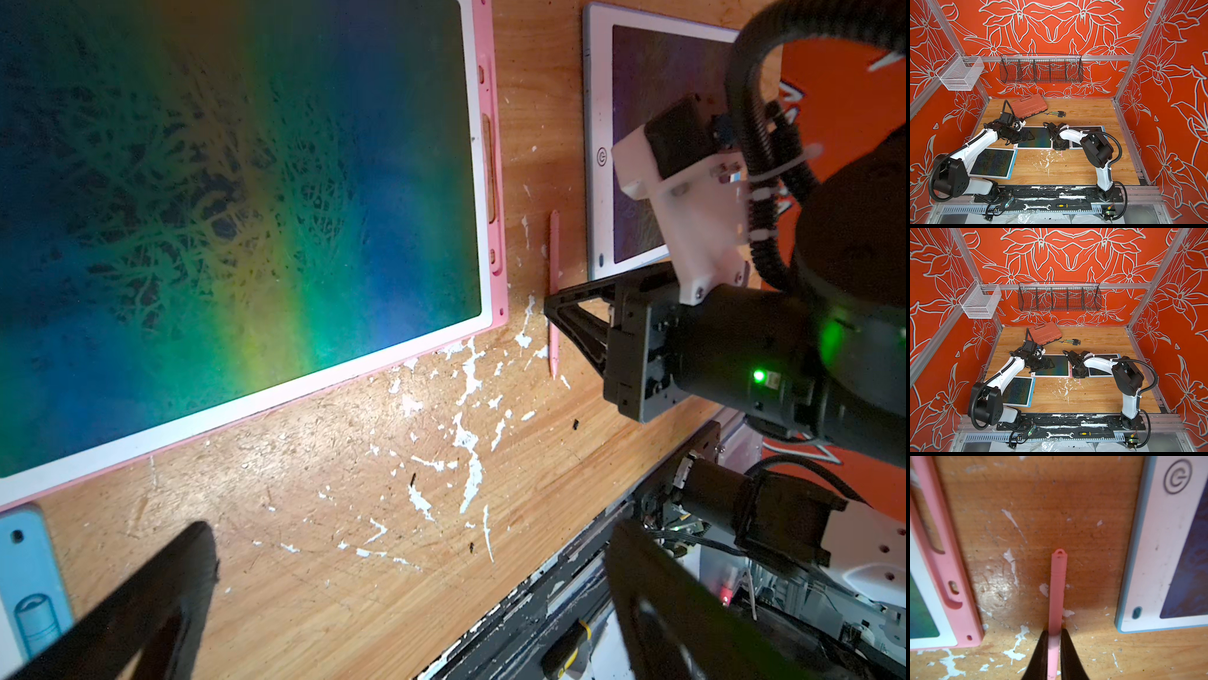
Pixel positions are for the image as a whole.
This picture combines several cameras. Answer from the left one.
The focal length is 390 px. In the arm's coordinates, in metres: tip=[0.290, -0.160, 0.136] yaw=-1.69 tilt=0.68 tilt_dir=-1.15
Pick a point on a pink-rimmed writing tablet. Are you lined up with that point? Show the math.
Pink-rimmed writing tablet: at (147, 221)
Going straight down, the gripper lands at: (275, 403)
Offset right in the picture: about -0.045 m
Offset up in the picture: about 0.077 m
Picture right, in the arm's axes = (cos(yaw), sin(yaw)) = (cos(-1.69), sin(-1.69)) = (-0.119, -0.993)
Picture up, in the arm's axes = (-sin(yaw), cos(yaw)) = (0.993, -0.119)
Move = offset right * picture right + offset up * picture up = -0.045 * (-0.119, -0.993) + 0.077 * (0.993, -0.119) = (0.082, 0.036) m
Target = tip + move = (0.290, -0.160) + (0.082, 0.036) = (0.372, -0.124) m
Distance to move = sqrt(0.082^2 + 0.036^2) = 0.090 m
Lined up (within 0.02 m)? 0.090 >= 0.02, so no
